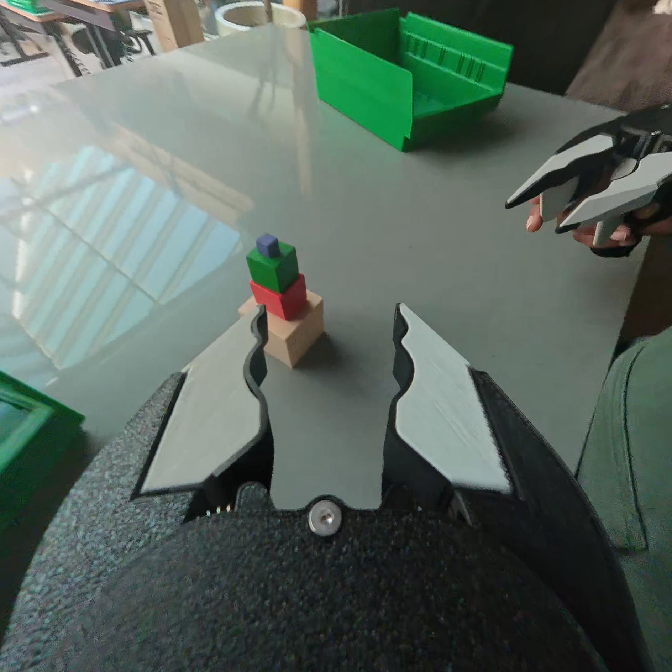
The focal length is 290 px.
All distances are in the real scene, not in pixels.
> Now find how far the point at (53, 432) is from the point at (429, 386).
250 mm
> If I drew a straight line from the point at (89, 104) to the point at (662, 71), how long would it be?
6050 mm
> Checking: how far is the point at (519, 39) from my camera right now?
2202 mm
> farther from camera: the point at (657, 531) or the point at (429, 386)?
The point at (657, 531)
> Between the point at (390, 101) and the point at (53, 432), which is at greater depth?
The point at (390, 101)
> Work out how far the point at (89, 104) is from the camera's viewpoint.
548 mm
> How far away from the viewer does the point at (662, 71) sit?
3538 mm
> Between the point at (390, 101) and the point at (519, 39), how far is it?
2915 mm
